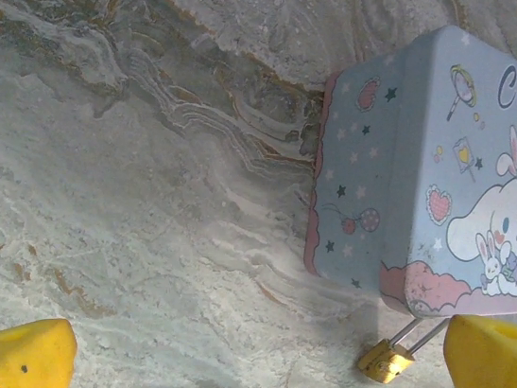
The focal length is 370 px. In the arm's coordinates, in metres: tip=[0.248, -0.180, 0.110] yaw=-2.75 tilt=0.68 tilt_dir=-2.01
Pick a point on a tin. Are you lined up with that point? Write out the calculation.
Tin: pixel (437, 180)
Where the gripper would land if lowered vertically: (154, 271)
Offset right in the image ≈ 0.102 m
Offset up in the image ≈ 0.042 m
Image right, in the arm's axes = (cos(yaw), sin(yaw)) = (cos(-2.75), sin(-2.75)) = (-0.924, -0.382)
Image up, in the arm's axes = (-sin(yaw), cos(yaw)) = (0.382, -0.924)
Move = offset right * image right + offset up * image up = 0.102 * (-0.924, -0.382) + 0.042 * (0.382, -0.924) = (-0.078, -0.078) m
Target = tip + move = (0.248, -0.180) + (-0.078, -0.078) = (0.170, -0.258) m
Length of the move = sqrt((-0.078)^2 + (-0.078)^2) = 0.110 m
Lined up (within 0.02 m)? 0.110 >= 0.02, so no
